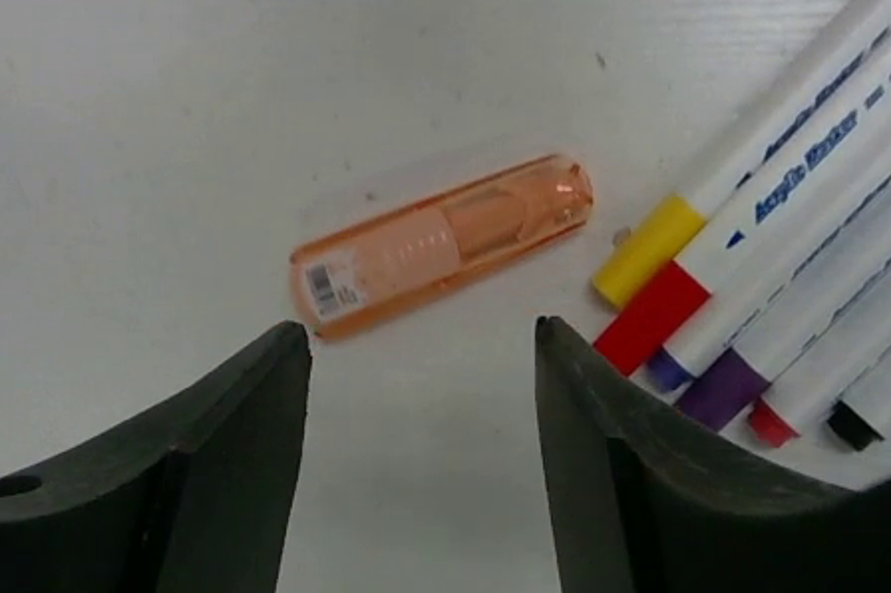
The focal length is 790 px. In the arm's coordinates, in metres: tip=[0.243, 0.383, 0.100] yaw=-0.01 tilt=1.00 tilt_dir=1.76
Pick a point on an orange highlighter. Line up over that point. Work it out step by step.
Orange highlighter: at (390, 263)
Spot straight below the gripper: (505, 328)
Offset right in the image ≈ -0.027 m
Offset up in the image ≈ 0.018 m
Image right, in the arm's axes = (cos(yaw), sin(yaw)) = (cos(-0.01), sin(-0.01)) = (1.000, -0.010)
Image up, in the arm's axes = (-sin(yaw), cos(yaw)) = (0.010, 1.000)
Move = offset right * image right + offset up * image up = -0.027 * (1.000, -0.010) + 0.018 * (0.010, 1.000) = (-0.027, 0.018) m
New position = tip + move = (0.243, 0.383) + (-0.027, 0.018) = (0.216, 0.401) m
Distance to move = sqrt((-0.027)^2 + 0.018^2) = 0.032 m
Lined up already (within 0.02 m)? 0.032 >= 0.02, so no
